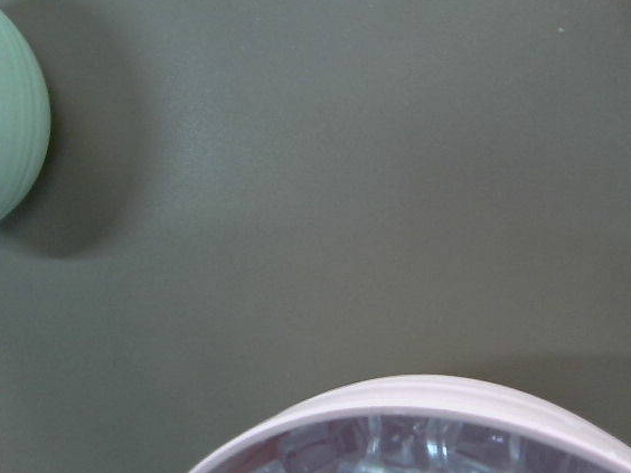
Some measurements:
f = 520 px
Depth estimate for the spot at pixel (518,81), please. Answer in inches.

Relative to the camera, the spot at pixel (518,81) sits at a depth of 7.9 inches.

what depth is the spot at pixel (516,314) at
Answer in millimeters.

The camera sees the spot at pixel (516,314) at a depth of 212 millimeters.

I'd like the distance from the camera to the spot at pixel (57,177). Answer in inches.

From the lens, the spot at pixel (57,177) is about 10.9 inches away.

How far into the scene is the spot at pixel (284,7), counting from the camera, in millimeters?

In this image, the depth of the spot at pixel (284,7) is roughly 229 millimeters.

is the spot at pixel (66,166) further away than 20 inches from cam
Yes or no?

no

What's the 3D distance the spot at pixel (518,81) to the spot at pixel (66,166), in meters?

The real-world distance between the spot at pixel (518,81) and the spot at pixel (66,166) is approximately 0.224 meters.

